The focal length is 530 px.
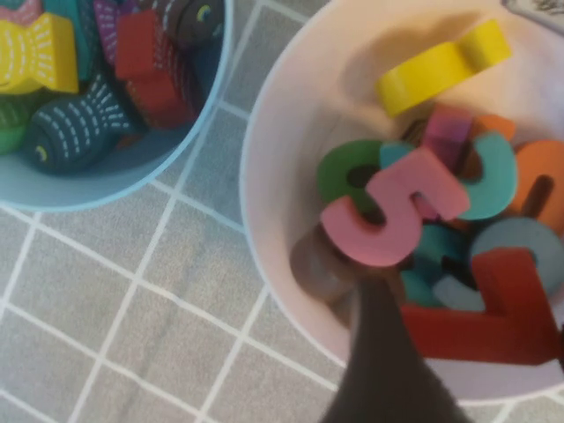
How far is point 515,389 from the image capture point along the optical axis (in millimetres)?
147

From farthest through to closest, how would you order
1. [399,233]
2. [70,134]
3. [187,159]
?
[187,159] > [70,134] > [399,233]

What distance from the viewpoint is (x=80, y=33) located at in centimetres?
17.7

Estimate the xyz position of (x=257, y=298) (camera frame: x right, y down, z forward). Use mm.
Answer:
(-7, 32, 210)

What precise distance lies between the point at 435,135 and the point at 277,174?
0.05m

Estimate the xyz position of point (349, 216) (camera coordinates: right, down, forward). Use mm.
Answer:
(22, 0, 160)

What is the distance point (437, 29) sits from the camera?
0.16 meters

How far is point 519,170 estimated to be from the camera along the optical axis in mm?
167

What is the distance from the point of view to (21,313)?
0.23m

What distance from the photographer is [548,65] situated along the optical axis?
0.533 feet

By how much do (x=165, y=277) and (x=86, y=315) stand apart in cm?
4.0

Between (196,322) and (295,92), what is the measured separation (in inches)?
4.18

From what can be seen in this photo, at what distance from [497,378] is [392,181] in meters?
0.06

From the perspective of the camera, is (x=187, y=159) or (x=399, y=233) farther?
(x=187, y=159)

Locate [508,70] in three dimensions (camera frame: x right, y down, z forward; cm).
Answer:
(7.4, -4.7, 16.9)

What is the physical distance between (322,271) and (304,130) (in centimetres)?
4.8

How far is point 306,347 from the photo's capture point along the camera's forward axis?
209mm

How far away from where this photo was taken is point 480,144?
0.510 feet

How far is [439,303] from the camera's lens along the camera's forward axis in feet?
0.56

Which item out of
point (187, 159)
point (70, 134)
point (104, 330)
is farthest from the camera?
point (104, 330)

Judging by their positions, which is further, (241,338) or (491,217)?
(241,338)
